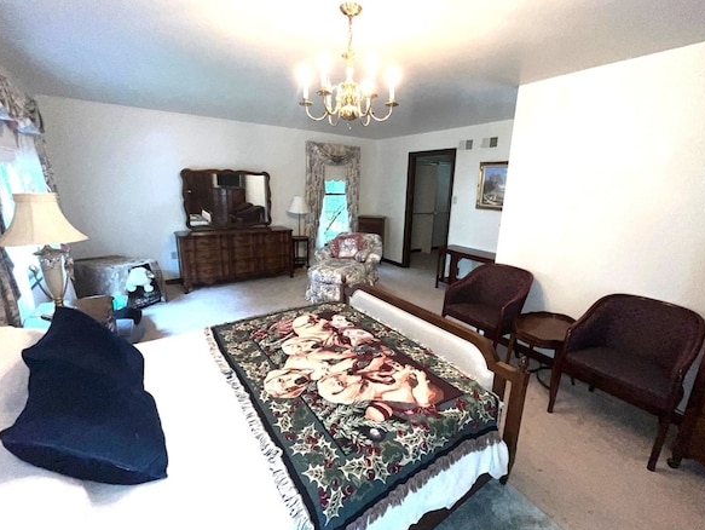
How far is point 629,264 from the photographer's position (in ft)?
7.37

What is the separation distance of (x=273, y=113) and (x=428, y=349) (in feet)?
12.1

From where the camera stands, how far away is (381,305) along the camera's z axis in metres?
2.22

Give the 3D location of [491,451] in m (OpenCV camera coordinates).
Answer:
(0.62, 0.83, 1.39)

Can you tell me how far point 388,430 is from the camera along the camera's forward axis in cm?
117

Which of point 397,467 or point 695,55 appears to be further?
point 695,55

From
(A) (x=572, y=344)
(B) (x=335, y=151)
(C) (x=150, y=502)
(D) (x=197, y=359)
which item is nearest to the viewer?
(C) (x=150, y=502)

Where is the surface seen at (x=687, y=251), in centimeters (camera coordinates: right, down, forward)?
(217, -9, 197)

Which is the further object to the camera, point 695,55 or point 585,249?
point 585,249

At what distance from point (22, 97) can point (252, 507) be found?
355 centimetres

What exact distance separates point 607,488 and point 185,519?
200cm

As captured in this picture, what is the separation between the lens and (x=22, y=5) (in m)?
1.72

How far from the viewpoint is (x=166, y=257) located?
4749 mm

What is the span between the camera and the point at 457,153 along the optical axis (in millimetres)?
4779

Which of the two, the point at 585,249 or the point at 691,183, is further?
the point at 585,249

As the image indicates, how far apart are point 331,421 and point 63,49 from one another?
3110 mm

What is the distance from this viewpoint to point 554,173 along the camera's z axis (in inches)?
103

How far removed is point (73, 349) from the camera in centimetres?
115

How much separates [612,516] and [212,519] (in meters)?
1.80

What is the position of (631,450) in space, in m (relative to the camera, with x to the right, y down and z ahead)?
(1.68, 1.12, 1.86)

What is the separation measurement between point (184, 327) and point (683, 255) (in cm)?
420

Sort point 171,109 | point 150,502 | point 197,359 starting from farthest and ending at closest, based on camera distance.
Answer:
point 171,109 → point 197,359 → point 150,502

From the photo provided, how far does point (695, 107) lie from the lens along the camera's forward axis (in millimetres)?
1866
